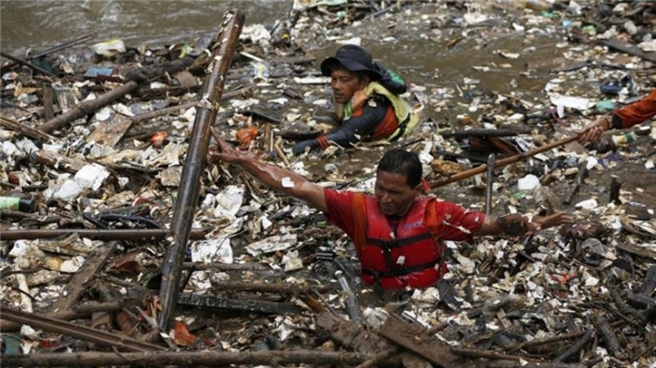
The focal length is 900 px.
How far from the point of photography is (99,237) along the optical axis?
5.70 meters

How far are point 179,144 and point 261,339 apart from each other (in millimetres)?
3643

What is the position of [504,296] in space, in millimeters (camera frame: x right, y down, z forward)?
(1273, 813, 6488)

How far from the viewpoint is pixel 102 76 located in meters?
10.4

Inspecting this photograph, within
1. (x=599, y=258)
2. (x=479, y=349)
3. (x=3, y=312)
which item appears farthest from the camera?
(x=599, y=258)

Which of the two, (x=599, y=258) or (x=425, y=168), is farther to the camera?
(x=425, y=168)

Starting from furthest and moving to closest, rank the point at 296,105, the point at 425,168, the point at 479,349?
the point at 296,105 → the point at 425,168 → the point at 479,349

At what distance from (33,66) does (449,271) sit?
6020 millimetres

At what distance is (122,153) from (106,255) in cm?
285

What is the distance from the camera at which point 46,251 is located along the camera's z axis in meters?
6.65

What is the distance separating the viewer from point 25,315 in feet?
14.5

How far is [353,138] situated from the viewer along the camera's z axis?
923 cm

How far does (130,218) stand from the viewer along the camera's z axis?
7020 millimetres

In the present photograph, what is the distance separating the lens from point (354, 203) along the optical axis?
6.27 m

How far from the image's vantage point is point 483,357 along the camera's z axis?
490 cm

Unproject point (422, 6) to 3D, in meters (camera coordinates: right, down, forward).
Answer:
(1.37, -2.57, 13.01)

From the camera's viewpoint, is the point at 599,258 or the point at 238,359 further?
the point at 599,258

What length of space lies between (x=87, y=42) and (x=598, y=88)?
652cm

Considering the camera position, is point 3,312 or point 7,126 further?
point 7,126

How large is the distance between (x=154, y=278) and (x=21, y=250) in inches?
65.3

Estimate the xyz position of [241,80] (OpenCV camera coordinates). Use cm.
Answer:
(-103, -124, 1074)

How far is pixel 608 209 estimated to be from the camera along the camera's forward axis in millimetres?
7793

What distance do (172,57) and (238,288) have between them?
218 inches
